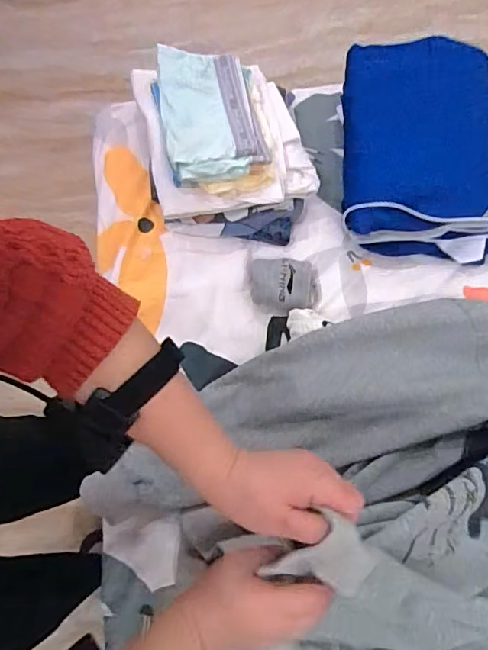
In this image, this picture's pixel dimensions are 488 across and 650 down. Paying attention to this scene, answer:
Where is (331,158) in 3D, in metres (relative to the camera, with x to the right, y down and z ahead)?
(0.144, -0.275, 0.798)

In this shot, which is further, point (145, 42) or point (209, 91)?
point (145, 42)

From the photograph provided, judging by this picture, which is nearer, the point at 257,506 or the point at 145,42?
the point at 257,506

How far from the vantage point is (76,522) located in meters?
1.217

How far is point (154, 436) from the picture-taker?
14.57 inches

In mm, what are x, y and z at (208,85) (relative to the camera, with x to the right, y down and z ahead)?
(-49, -346, 704)

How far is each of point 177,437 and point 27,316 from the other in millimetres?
130

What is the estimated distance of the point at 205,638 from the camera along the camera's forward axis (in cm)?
39.3

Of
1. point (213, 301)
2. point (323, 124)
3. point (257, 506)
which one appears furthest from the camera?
point (323, 124)

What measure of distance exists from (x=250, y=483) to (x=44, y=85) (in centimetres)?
172.5

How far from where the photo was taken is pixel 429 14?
170.0 centimetres

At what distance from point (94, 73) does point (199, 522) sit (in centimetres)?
154.6

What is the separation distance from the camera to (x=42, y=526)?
1.216m

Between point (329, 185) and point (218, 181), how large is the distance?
0.736 feet

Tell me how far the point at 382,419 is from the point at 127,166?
1.682ft

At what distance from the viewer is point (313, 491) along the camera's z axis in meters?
0.354

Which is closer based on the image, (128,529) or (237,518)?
(237,518)

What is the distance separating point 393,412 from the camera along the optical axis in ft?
2.088

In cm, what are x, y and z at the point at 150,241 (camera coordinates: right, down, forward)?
(-13.4, -12.4, 74.3)

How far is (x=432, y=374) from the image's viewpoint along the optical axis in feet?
2.168

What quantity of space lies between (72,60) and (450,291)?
1.565 meters

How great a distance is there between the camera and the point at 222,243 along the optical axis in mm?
750

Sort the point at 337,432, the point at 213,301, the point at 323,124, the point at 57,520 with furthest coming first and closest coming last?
the point at 57,520
the point at 323,124
the point at 213,301
the point at 337,432
